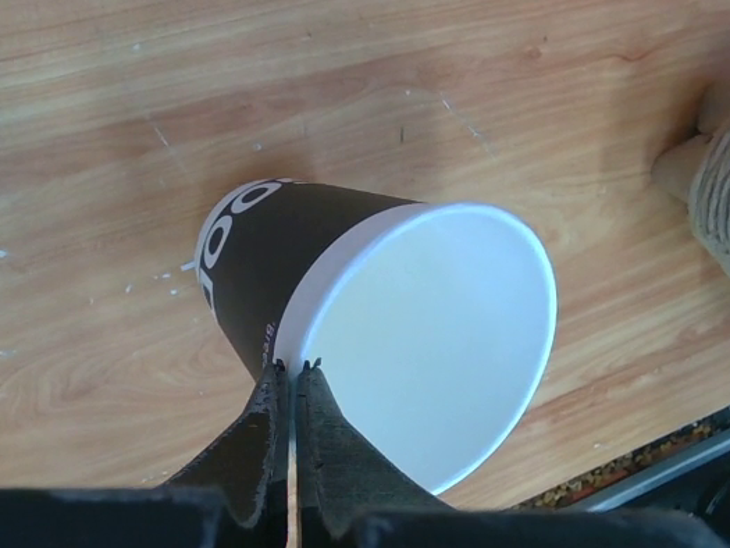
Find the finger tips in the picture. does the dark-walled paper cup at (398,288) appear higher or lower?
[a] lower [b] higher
b
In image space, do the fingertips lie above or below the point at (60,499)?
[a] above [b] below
a
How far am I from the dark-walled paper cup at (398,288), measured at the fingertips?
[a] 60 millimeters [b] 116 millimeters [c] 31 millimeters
a
